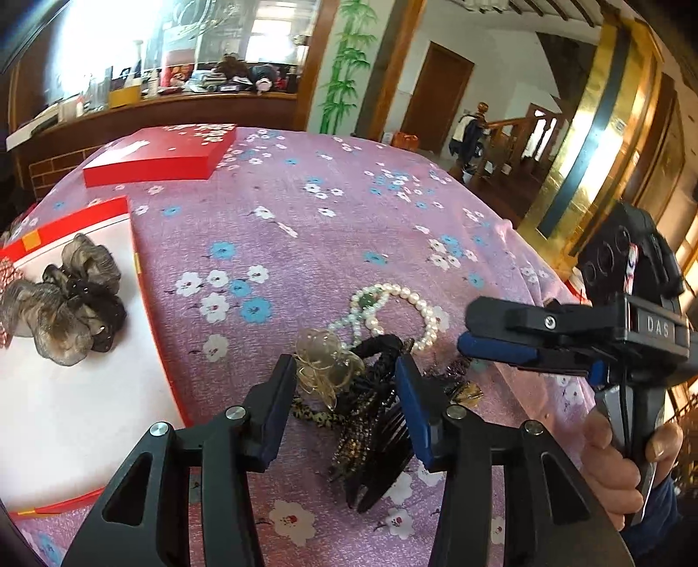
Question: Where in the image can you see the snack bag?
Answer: I don't see any snack bag in this image.

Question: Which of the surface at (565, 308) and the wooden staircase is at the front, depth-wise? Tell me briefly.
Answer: Should be the surface at (565, 308).

